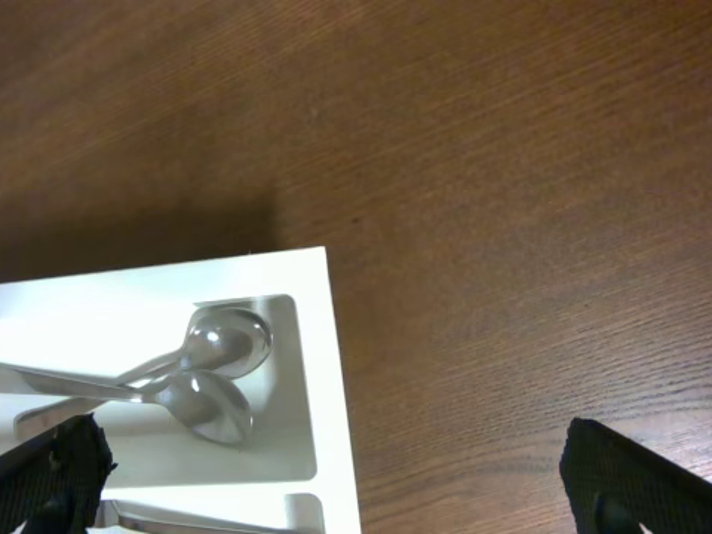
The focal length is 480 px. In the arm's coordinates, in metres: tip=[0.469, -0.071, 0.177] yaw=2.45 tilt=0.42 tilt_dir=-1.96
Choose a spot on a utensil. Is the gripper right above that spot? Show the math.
Utensil: pixel (226, 346)
Spot straight below the gripper: (372, 317)
Error right in the picture ~ -0.080 m
Error up in the picture ~ -0.016 m
Picture right, in the arm's axes = (cos(yaw), sin(yaw)) = (cos(2.45), sin(2.45)) = (-0.770, 0.638)
Picture up, in the arm's axes = (-sin(yaw), cos(yaw)) = (-0.638, -0.770)
Move = error right * picture right + error up * picture up = -0.080 * (-0.770, 0.638) + (-0.016) * (-0.638, -0.770) = (0.072, -0.039) m
Goal = tip + move = (0.469, -0.071) + (0.072, -0.039) = (0.541, -0.110) m
Length of the move = sqrt(0.072**2 + (-0.039)**2) = 0.082 m
Lined up (within 0.02 m)? 0.082 >= 0.02, so no
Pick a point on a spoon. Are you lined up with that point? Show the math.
Spoon: pixel (206, 402)
Spot straight below the gripper: (372, 317)
Error right in the picture ~ -0.093 m
Error up in the picture ~ -0.050 m
Picture right, in the arm's axes = (cos(yaw), sin(yaw)) = (cos(2.45), sin(2.45)) = (-0.770, 0.638)
Picture up, in the arm's axes = (-sin(yaw), cos(yaw)) = (-0.638, -0.770)
Move = error right * picture right + error up * picture up = -0.093 * (-0.770, 0.638) + (-0.050) * (-0.638, -0.770) = (0.104, -0.021) m
Goal = tip + move = (0.469, -0.071) + (0.104, -0.021) = (0.573, -0.092) m
Length of the move = sqrt(0.104**2 + (-0.021)**2) = 0.106 m
Lined up (within 0.02 m)? 0.106 >= 0.02, so no
